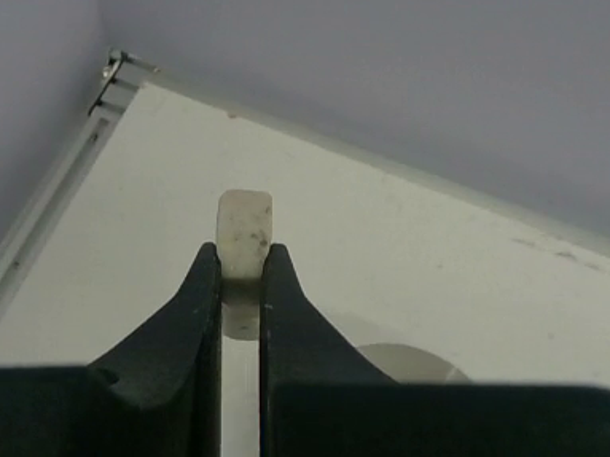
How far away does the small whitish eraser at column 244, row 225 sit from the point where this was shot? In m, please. 0.133 meters
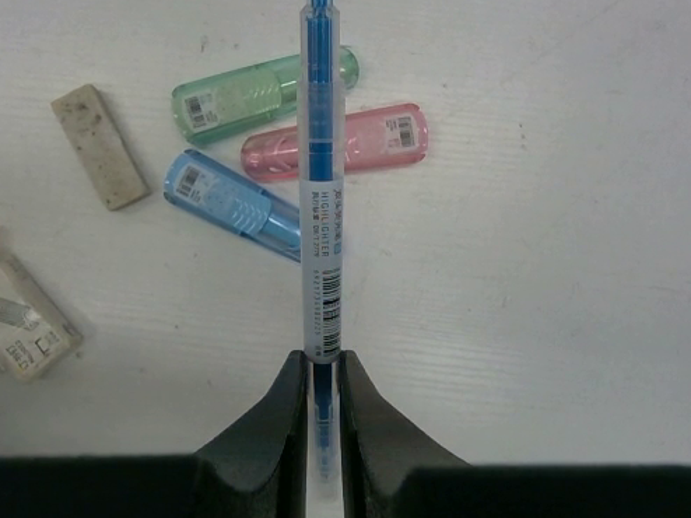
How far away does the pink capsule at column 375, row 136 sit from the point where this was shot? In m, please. 0.250 meters
